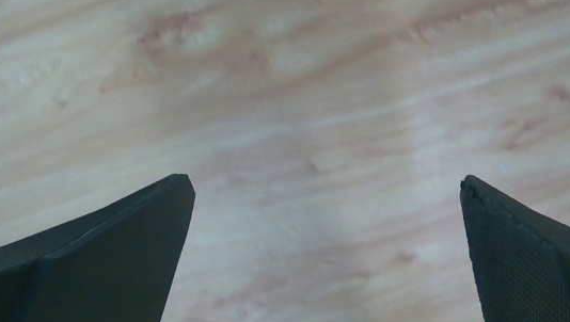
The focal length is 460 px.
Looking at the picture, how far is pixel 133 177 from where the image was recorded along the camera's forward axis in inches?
12.46

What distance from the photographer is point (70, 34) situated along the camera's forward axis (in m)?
0.305

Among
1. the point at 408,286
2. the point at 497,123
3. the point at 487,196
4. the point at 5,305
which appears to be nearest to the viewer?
the point at 5,305

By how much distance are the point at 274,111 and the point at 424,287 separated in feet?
0.492

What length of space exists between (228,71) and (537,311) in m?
0.237

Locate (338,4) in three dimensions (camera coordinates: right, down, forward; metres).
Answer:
(0.033, -0.096, 0.273)

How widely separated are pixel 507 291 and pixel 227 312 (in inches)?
9.72

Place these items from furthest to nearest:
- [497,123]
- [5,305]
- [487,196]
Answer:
[497,123], [487,196], [5,305]

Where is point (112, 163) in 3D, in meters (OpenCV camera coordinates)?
(-0.112, 0.001, 0.317)

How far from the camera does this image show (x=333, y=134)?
0.946 ft

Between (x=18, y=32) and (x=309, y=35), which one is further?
(x=18, y=32)

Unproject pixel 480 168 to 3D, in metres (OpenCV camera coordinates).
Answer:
(0.123, 0.005, 0.276)

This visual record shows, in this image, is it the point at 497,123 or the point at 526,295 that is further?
the point at 497,123

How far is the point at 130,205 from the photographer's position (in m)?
0.121

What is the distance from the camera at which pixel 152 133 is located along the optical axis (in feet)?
1.012

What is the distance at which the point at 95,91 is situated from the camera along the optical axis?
310mm

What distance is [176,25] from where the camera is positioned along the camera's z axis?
0.292 meters

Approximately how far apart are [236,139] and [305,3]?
96 millimetres

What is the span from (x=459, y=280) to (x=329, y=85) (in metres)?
0.152

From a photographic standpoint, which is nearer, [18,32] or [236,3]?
[236,3]

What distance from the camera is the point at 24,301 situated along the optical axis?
0.265 ft

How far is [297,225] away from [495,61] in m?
0.162

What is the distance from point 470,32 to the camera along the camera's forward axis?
262 mm
